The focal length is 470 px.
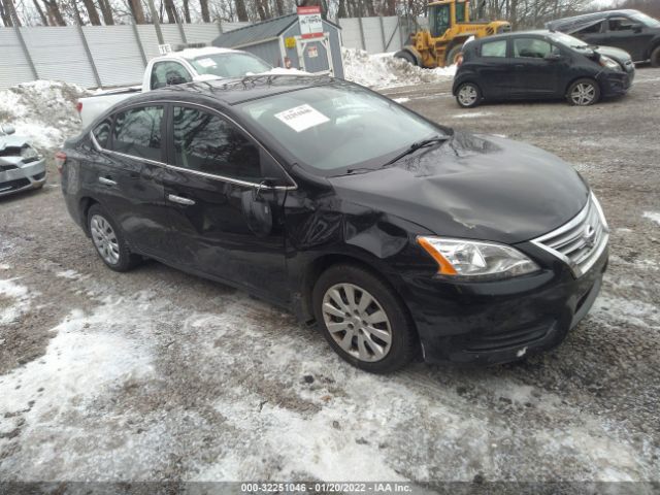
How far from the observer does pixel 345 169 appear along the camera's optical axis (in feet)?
9.23

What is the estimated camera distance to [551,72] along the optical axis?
381 inches

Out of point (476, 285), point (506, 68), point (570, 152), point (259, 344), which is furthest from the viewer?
point (506, 68)

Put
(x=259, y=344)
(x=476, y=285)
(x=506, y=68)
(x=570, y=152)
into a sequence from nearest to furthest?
(x=476, y=285) < (x=259, y=344) < (x=570, y=152) < (x=506, y=68)

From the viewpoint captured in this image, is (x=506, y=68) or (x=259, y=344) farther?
(x=506, y=68)

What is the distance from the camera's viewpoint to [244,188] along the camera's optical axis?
2.95 meters

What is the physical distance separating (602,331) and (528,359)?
1.73ft

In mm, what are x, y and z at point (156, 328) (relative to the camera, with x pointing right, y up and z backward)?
(-1331, -620, -3576)

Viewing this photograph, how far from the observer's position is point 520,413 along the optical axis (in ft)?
7.77

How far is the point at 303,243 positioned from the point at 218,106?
4.00ft

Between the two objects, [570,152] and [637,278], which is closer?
[637,278]

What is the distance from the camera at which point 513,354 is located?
233cm

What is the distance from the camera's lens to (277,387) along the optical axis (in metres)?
2.79

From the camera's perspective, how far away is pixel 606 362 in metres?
2.59

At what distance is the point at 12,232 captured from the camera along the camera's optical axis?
634cm

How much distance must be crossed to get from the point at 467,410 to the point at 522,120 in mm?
8057

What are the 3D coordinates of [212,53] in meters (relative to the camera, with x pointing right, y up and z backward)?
(-2.33, 3.87, -9.30)

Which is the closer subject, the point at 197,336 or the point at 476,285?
the point at 476,285

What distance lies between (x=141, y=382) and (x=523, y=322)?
2322mm

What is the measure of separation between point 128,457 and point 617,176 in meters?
5.63

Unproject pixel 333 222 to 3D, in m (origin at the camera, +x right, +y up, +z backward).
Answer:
(0.02, 0.14, -2.56)

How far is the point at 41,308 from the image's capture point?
409cm

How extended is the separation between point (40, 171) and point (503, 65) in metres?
9.56
